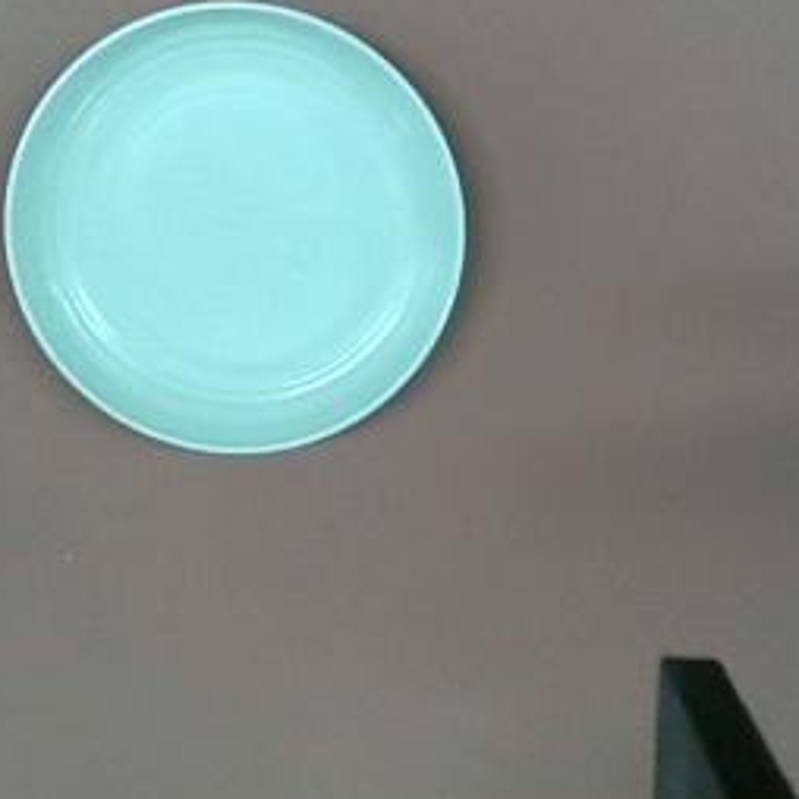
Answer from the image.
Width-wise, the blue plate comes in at 8 inches.
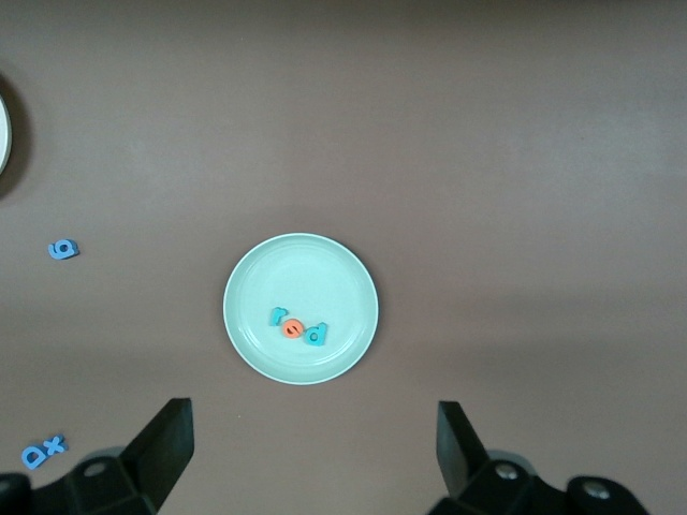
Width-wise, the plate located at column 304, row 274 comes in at 8 inches.
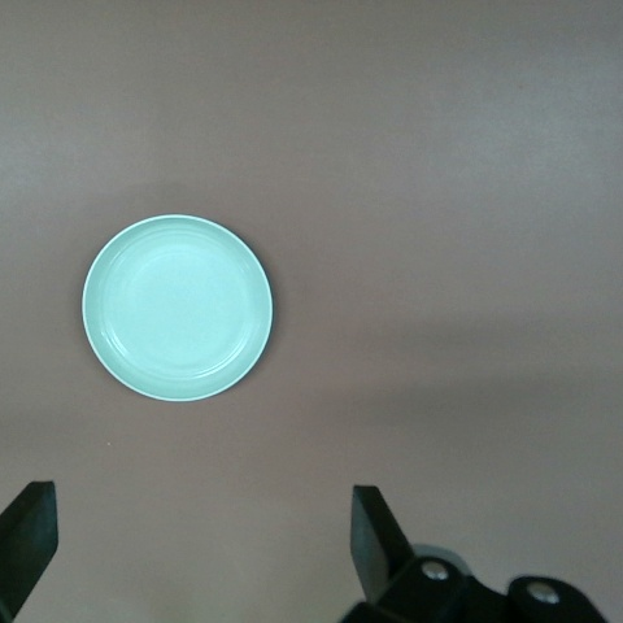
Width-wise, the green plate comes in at 8 inches.
